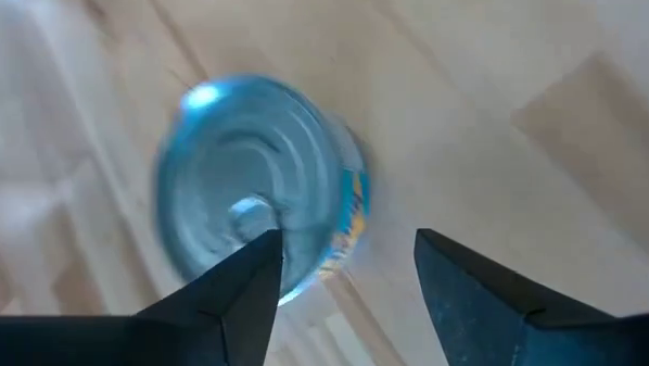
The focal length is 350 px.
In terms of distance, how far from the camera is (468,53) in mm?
130

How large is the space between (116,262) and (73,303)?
51mm

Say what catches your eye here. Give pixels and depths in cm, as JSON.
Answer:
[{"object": "loose tuna tin", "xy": [256, 212], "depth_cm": 13.0}]

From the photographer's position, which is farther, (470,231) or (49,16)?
(49,16)

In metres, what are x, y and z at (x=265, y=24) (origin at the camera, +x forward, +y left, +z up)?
(0.171, 0.029, 0.077)

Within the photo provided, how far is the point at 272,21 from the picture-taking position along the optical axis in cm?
16.9

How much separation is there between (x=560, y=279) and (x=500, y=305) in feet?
0.22

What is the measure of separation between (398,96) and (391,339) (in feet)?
0.31

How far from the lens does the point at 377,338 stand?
5.43 inches

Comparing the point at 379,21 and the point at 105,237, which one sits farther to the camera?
the point at 105,237

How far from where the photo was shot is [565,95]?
11.6cm

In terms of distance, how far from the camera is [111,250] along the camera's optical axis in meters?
0.21

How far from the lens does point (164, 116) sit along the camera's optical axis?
7.73 inches

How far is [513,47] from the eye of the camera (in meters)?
0.12

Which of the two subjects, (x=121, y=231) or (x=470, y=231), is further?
(x=121, y=231)

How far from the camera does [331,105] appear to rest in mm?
153

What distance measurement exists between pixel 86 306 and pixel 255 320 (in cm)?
19.9

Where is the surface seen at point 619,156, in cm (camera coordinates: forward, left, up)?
(10.9, -9.2, 0.8)
